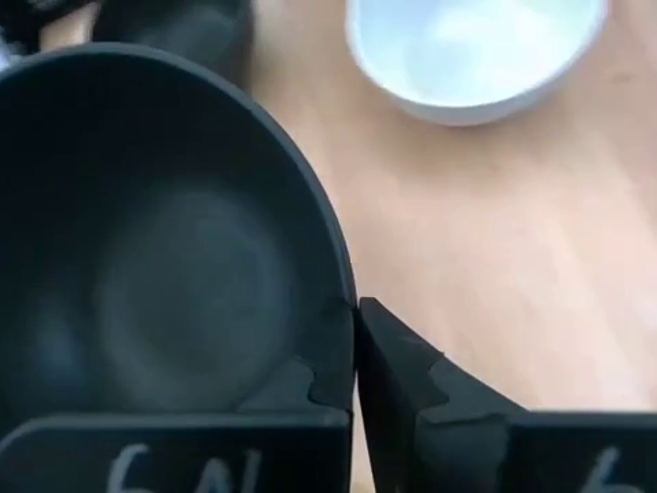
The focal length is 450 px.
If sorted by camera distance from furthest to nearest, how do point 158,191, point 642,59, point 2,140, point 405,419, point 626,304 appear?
point 642,59
point 626,304
point 158,191
point 2,140
point 405,419

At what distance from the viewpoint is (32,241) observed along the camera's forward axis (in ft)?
0.501

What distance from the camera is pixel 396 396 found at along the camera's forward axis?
0.224ft

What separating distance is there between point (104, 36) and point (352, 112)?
21.1cm

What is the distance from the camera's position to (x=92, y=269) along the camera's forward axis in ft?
0.537

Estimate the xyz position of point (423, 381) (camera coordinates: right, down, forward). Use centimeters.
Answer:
(1.4, 2.0, 6.5)

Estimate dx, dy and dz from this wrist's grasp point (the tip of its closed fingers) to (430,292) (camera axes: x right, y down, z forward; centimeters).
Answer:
(6.2, 1.3, 19.4)

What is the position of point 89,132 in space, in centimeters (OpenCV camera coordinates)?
(-7.6, -3.7, 13.8)

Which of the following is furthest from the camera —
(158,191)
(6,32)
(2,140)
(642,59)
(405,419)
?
(6,32)

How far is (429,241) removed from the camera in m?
0.312

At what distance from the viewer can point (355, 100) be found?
35.6cm

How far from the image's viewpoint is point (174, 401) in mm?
157

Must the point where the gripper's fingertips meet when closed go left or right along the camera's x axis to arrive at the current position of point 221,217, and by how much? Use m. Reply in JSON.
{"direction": "left", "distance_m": 0.046}

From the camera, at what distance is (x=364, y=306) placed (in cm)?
9.7

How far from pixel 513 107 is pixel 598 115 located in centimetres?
7.7

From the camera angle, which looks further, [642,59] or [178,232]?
[642,59]

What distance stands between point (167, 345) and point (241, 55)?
0.248 m

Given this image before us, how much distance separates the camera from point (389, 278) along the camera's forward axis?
0.314 metres

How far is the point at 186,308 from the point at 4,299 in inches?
2.46

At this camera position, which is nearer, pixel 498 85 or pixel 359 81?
pixel 498 85

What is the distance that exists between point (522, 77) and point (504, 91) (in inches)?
0.62

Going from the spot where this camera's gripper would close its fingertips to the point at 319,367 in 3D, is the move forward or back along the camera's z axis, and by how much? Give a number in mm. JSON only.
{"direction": "back", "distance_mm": 40}

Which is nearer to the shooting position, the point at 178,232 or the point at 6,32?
the point at 178,232

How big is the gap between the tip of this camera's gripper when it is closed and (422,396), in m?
0.048

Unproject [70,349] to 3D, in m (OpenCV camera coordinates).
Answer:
(-0.095, 0.038, 0.159)

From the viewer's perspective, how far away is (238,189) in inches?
6.00

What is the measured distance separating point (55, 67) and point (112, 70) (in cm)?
1.5
